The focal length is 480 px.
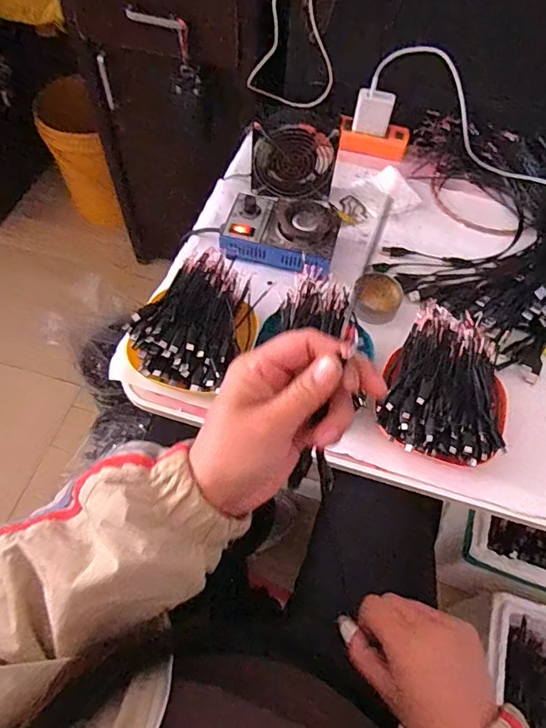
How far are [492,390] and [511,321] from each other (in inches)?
4.81

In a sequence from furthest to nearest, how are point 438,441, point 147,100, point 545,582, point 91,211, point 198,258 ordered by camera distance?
point 91,211, point 147,100, point 545,582, point 198,258, point 438,441

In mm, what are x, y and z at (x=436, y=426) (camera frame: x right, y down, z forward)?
(166, 63, 489)

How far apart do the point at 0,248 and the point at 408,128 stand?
45.82 inches

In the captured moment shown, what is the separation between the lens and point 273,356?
0.941 ft

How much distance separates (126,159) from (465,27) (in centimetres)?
72.2

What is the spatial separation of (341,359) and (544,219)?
591 mm

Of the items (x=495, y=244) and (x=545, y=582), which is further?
(x=545, y=582)

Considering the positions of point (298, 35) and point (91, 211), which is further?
point (91, 211)

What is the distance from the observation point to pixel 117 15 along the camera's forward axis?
2.616 feet

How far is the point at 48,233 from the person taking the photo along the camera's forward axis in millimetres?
1404

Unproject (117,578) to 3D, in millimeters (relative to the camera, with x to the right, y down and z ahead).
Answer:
(-84, 116, 261)

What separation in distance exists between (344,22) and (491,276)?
424mm

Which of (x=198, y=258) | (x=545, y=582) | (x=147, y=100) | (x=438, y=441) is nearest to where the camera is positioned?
(x=438, y=441)

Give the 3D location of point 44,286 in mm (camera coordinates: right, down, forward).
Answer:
(-678, -229, 1428)

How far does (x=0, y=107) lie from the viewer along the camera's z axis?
3.566ft

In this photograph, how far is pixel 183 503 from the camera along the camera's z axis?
275 mm

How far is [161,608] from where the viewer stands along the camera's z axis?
0.295 meters

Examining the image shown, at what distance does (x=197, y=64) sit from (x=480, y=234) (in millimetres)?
542

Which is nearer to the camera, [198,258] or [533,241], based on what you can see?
[198,258]

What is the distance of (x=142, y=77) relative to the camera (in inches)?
35.29

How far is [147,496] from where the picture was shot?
275 mm

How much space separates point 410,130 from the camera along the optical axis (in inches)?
30.61
